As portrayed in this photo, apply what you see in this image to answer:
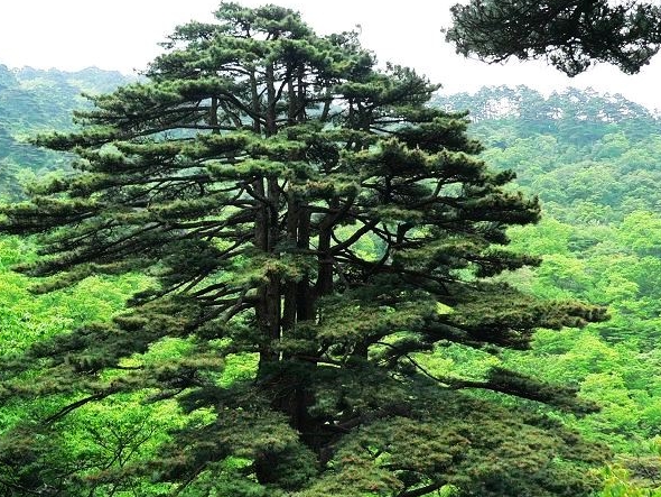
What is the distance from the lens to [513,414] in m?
9.08

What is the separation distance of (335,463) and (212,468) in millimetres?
1637

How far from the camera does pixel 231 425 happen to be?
868cm

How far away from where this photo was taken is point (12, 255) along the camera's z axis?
1136 centimetres

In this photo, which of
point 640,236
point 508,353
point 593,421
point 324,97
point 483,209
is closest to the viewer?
point 483,209

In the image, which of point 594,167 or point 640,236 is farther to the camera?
point 594,167

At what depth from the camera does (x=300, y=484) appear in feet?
26.5

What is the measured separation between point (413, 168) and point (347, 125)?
2.68m

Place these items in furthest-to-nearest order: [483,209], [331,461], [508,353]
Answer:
1. [508,353]
2. [483,209]
3. [331,461]

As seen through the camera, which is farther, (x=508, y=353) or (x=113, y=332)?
(x=508, y=353)

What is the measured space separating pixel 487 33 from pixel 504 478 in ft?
17.8

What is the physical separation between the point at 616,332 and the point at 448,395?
2842 centimetres

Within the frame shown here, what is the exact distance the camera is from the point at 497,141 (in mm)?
75774

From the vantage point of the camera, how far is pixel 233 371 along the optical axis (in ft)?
55.0

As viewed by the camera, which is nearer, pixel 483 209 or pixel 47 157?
pixel 483 209

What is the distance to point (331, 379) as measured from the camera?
9383 mm

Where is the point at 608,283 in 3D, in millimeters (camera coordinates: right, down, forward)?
(16048, 2041, 38592)

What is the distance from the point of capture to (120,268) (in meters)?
10.9

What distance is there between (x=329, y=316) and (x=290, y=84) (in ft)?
17.0

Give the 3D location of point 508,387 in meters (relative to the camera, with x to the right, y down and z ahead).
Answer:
(2.69, 2.12, 9.98)

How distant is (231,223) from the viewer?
12.0 metres

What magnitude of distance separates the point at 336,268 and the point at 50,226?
485 centimetres

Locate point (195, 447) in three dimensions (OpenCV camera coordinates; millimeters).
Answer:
(-1780, 2616, 8356)
